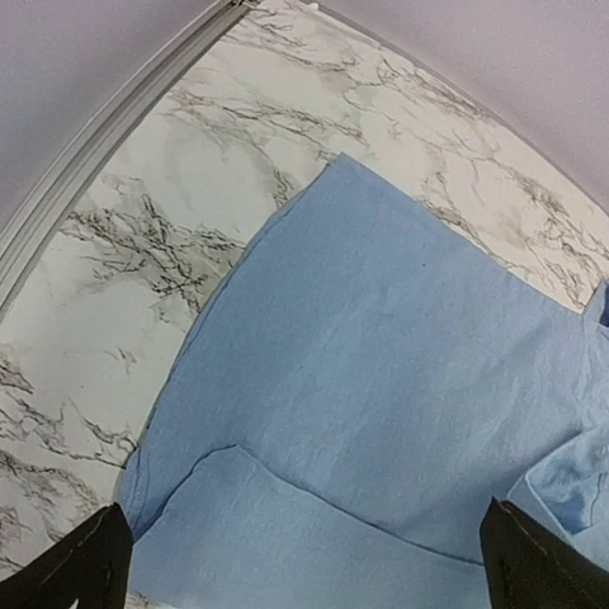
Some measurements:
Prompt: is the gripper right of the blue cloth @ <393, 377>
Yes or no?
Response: No

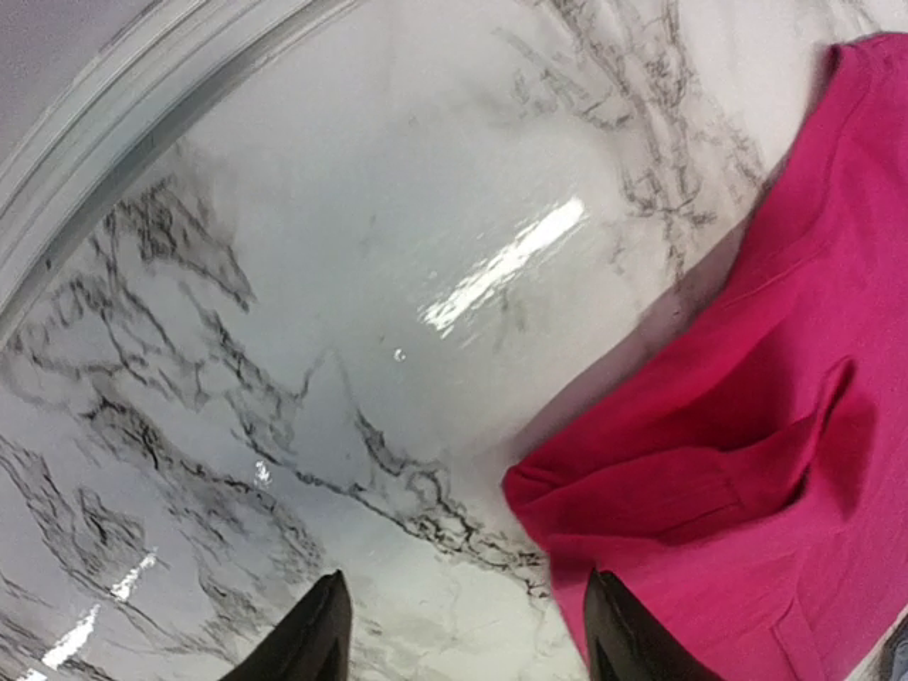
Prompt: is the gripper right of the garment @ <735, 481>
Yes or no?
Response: No

